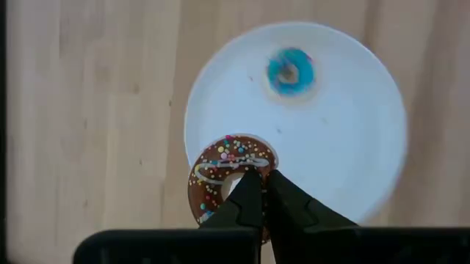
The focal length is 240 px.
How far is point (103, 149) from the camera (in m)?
0.309
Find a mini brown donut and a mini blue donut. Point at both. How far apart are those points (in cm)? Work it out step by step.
Mini brown donut: at (239, 152), depth ≈ 10.7 cm
Mini blue donut: at (291, 72), depth ≈ 21.8 cm
Difference across the image ≈ 8.1 cm
Depth difference = 21.8 − 10.7 = 11.1 cm
Straight-line distance = √(difference across the image² + depth difference²) = √(8.1² + 11.1²) = 13.7 cm
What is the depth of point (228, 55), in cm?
23.0
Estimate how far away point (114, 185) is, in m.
0.309
